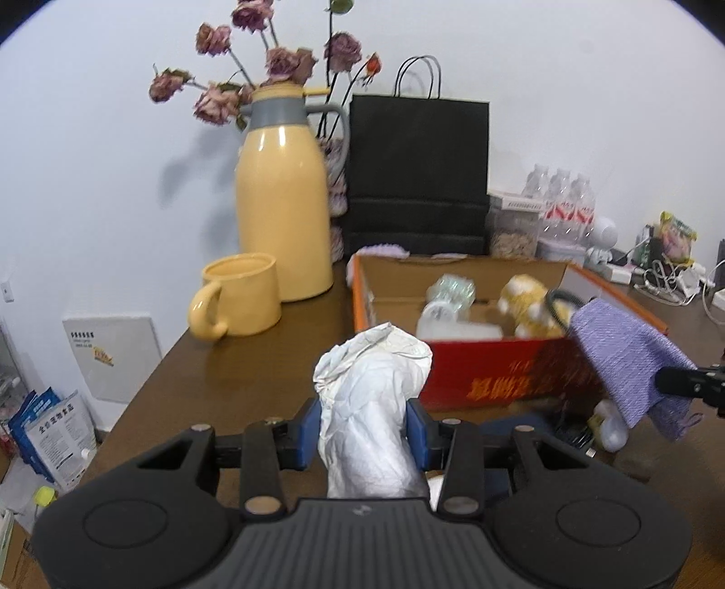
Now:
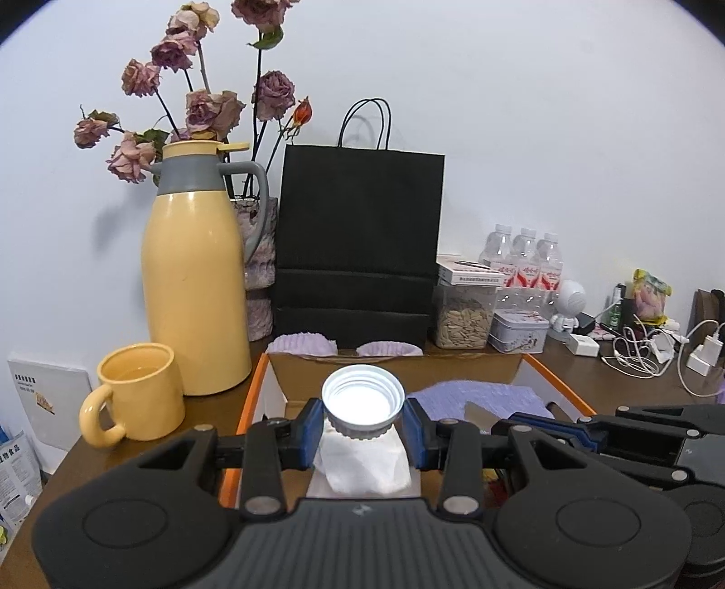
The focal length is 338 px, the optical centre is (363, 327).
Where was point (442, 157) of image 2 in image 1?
[487, 105]
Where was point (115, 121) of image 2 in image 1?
[189, 77]
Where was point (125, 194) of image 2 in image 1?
[192, 145]
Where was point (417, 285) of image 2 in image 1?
[472, 212]
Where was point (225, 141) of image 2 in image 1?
[302, 89]
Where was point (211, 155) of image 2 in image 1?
[297, 98]
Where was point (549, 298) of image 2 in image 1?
[585, 231]
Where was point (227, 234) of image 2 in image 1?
[315, 161]
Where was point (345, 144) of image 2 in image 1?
[401, 94]
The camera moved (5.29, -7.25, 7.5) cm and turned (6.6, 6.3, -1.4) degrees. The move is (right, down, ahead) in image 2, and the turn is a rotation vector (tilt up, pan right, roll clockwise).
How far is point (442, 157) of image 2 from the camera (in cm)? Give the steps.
Match in image 1: (487, 105)
Lens distortion: too large to triangulate
Depth by eye ≈ 46.2 cm
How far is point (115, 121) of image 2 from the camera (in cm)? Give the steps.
Match in image 1: (189, 77)
Lens distortion: too large to triangulate
Depth by eye ≈ 35.5 cm
